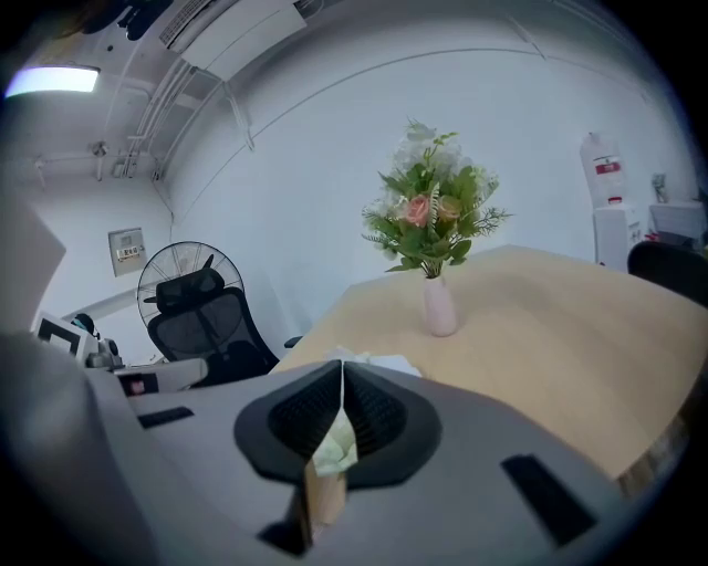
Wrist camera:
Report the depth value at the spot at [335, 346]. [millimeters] I'd say 410 mm.
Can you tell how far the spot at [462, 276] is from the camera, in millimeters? 542 mm.
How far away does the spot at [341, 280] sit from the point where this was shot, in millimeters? Roughly 1079 mm from the viewpoint.
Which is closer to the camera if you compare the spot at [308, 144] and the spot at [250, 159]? The spot at [308, 144] is closer.
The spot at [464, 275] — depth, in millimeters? About 547 mm from the camera.
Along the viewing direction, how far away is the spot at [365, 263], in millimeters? The camera is 998 mm from the spot at [365, 263].
